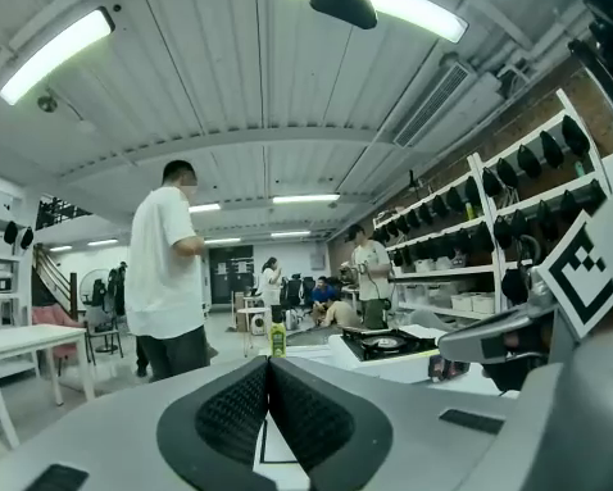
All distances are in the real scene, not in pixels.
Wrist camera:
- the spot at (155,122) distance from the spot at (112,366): 3.319 metres
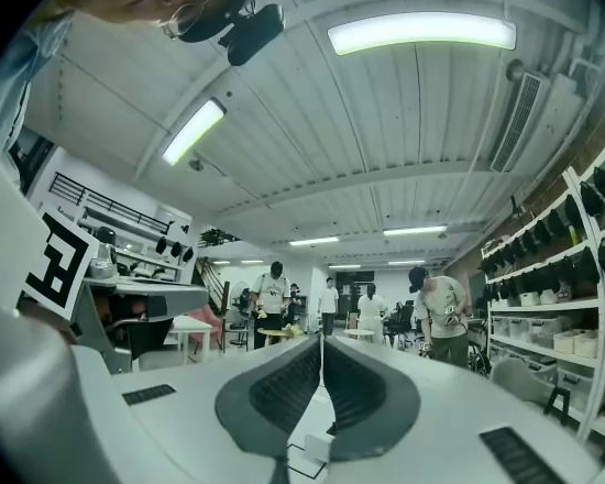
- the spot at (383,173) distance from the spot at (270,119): 1.616 metres
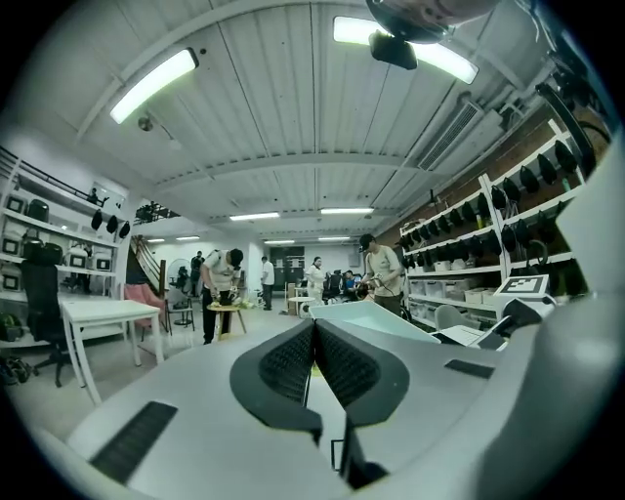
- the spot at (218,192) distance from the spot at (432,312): 4.917 metres
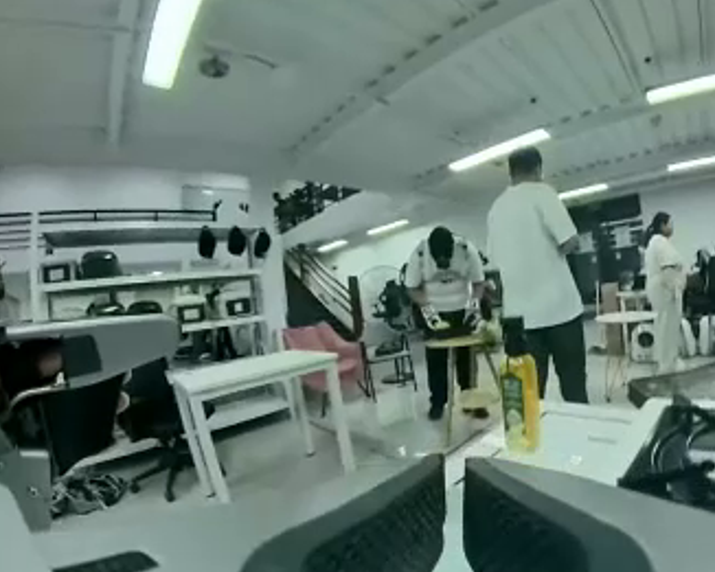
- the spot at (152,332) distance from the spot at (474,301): 2.311 metres
